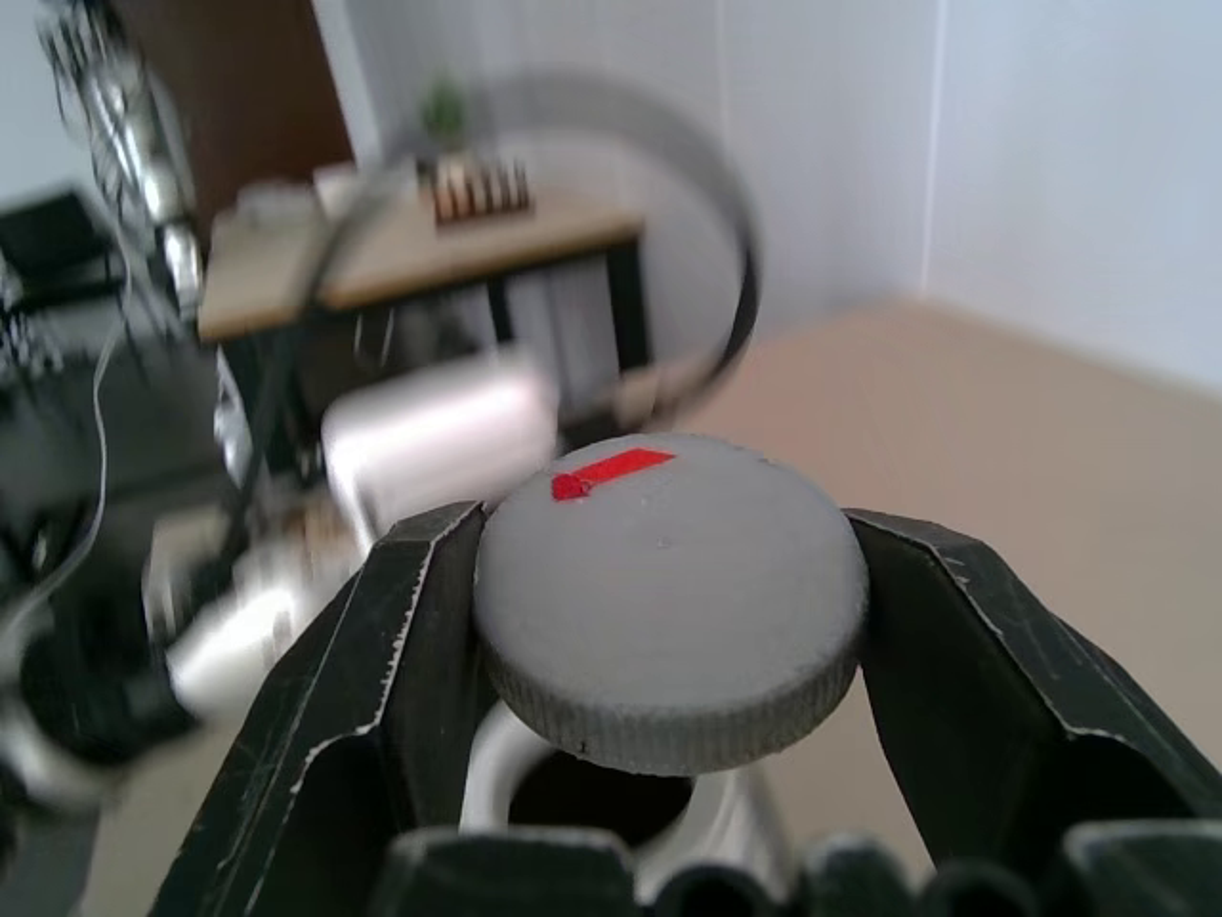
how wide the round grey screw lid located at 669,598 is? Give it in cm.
4 cm.
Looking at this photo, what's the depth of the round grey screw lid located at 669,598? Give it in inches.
3 in.
